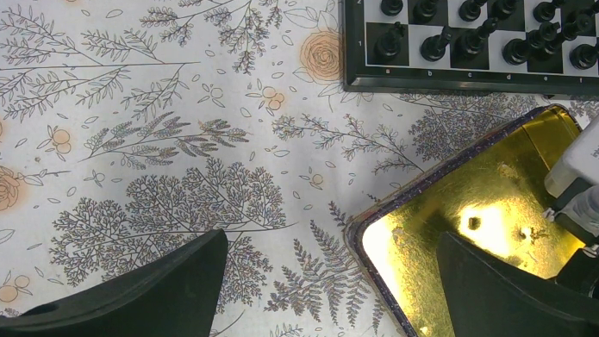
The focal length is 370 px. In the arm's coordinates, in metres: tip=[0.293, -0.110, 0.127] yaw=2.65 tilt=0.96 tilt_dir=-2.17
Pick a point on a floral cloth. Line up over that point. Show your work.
Floral cloth: pixel (171, 124)
Where the gripper would land: (309, 231)
Offset right in the image ≈ -0.098 m
Offset up in the image ≈ 0.075 m
Image right, in the arm's axes = (cos(yaw), sin(yaw)) = (cos(2.65), sin(2.65)) = (-0.882, 0.472)
Image up, in the arm's axes = (-sin(yaw), cos(yaw)) = (-0.472, -0.882)
Move = offset right × image right + offset up × image up = -0.098 × (-0.882, 0.472) + 0.075 × (-0.472, -0.882) = (0.051, -0.112) m
Goal = tip + move = (0.293, -0.110) + (0.051, -0.112) = (0.344, -0.222) m
Distance to move = √(0.051² + (-0.112)²) = 0.123 m
Lined up before the move (within 0.02 m)? 0.123 ≥ 0.02, so no
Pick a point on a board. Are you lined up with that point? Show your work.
Board: pixel (548, 76)
Where the gripper would land: (309, 231)
Offset right in the image ≈ 0.183 m
Offset up in the image ≈ 0.121 m
Image right, in the arm's axes = (cos(yaw), sin(yaw)) = (cos(2.65), sin(2.65)) = (-0.882, 0.472)
Image up, in the arm's axes = (-sin(yaw), cos(yaw)) = (-0.472, -0.882)
Move = offset right × image right + offset up × image up = 0.183 × (-0.882, 0.472) + 0.121 × (-0.472, -0.882) = (-0.219, -0.020) m
Goal = tip + move = (0.293, -0.110) + (-0.219, -0.020) = (0.074, -0.130) m
Distance to move = √((-0.219)² + (-0.020)²) = 0.220 m
Lined up (within 0.02 m)? 0.220 ≥ 0.02, so no
